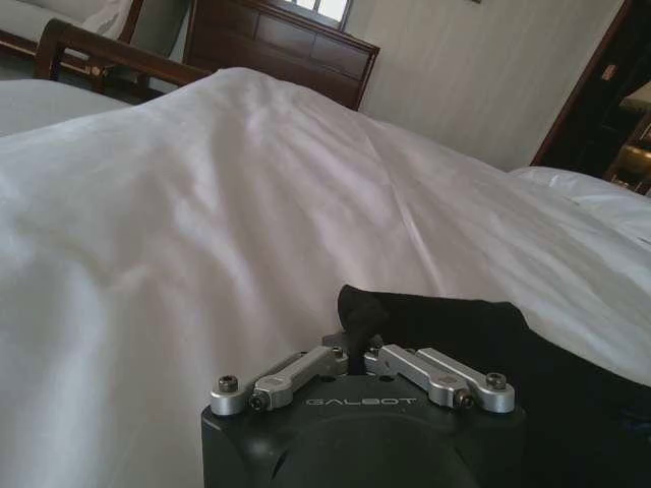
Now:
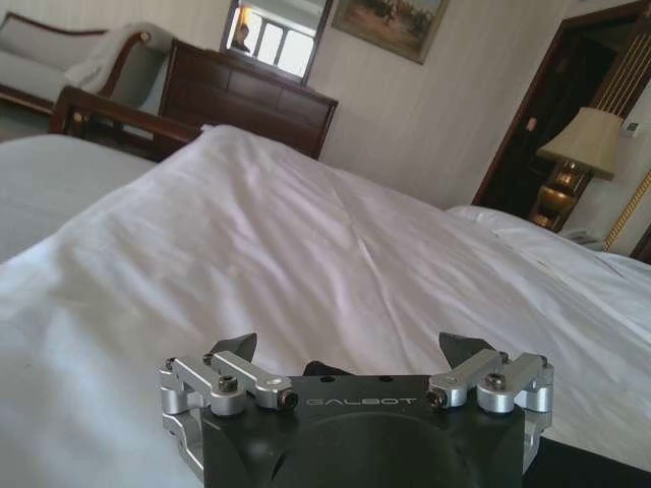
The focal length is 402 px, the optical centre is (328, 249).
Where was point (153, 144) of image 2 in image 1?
hidden
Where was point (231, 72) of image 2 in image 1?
[258, 16]
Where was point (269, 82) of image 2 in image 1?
[301, 27]
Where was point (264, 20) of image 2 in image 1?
out of view
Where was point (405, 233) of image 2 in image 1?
[468, 199]
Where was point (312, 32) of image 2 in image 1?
out of view
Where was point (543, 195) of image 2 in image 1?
[625, 156]
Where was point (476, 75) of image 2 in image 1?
[545, 13]
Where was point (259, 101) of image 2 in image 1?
[291, 49]
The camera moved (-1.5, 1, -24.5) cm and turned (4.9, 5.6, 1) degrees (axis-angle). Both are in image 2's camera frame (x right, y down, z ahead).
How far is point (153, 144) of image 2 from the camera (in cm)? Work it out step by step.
Match in image 1: hidden, so can't triangulate
Estimated depth: about 296.4 cm
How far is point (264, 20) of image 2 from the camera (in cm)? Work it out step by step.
Match in image 1: out of view, so can't triangulate
Estimated depth: about 301.2 cm
